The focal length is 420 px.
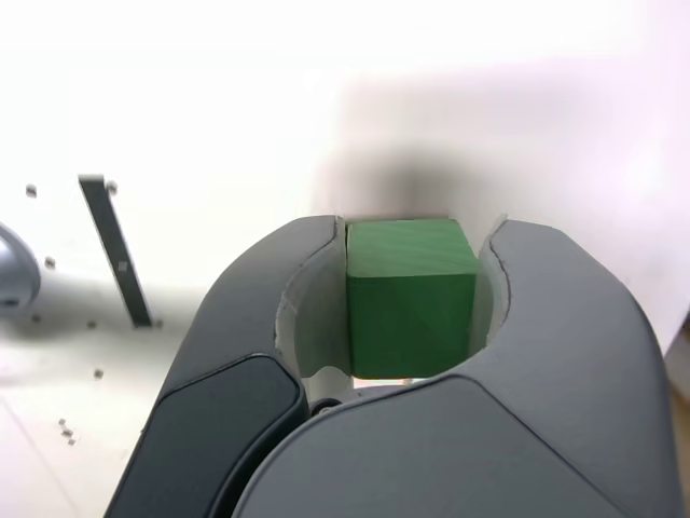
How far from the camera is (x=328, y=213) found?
0.335 m

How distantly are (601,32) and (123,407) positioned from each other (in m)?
0.542

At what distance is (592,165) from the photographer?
12.27 inches

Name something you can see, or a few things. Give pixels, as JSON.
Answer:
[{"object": "green cube", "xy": [412, 297]}]

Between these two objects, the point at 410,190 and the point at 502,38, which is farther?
the point at 410,190

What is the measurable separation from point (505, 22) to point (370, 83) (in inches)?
3.61

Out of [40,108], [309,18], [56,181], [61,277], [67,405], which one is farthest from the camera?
[67,405]

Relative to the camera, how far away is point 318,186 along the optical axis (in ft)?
1.058

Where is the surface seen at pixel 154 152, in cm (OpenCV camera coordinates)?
(-13.8, -7.9, 31.0)

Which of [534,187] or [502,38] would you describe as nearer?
[502,38]

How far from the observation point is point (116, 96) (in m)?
0.289

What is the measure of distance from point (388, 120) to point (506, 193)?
0.109 m

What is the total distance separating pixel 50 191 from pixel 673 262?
515 millimetres

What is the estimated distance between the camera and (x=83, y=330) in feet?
1.315

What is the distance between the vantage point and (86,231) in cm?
34.4

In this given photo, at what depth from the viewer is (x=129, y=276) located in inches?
14.46

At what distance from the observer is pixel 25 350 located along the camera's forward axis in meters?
0.414

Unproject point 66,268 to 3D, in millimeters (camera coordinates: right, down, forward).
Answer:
(-240, 7, 363)
